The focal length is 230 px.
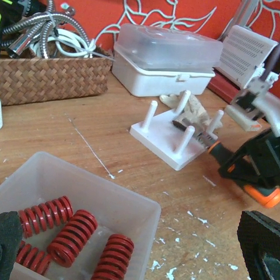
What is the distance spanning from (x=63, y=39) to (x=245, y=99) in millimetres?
357

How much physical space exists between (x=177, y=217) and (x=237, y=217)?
104 mm

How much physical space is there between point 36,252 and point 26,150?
16.9cm

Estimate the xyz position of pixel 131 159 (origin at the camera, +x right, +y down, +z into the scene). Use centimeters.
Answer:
(-1.5, 3.3, 38.1)

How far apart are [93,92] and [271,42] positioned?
1.621 ft

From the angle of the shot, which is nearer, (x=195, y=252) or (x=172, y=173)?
(x=195, y=252)

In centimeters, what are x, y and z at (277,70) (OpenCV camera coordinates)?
(39.1, -19.7, 66.7)

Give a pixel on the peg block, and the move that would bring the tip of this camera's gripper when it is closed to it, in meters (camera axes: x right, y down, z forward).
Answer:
(161, 137), offset (0.045, -0.040, 0.336)

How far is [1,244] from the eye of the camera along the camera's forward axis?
0.259ft

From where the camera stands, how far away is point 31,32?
1.264 ft

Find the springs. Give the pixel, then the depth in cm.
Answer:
[72,236], 21.7 cm

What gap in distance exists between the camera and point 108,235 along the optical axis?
26.4 centimetres

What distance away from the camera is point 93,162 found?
350 mm

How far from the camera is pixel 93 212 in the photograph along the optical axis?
0.261 meters

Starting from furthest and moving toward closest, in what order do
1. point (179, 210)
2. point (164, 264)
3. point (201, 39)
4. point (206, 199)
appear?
point (201, 39) > point (206, 199) > point (179, 210) > point (164, 264)

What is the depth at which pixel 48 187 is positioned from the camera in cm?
25.8

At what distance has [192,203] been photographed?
0.347 metres

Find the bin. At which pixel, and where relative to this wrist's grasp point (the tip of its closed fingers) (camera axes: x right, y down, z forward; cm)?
(129,201), offset (-0.6, 3.0, 14.4)

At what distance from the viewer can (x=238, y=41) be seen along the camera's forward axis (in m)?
0.715

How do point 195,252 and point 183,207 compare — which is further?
point 183,207
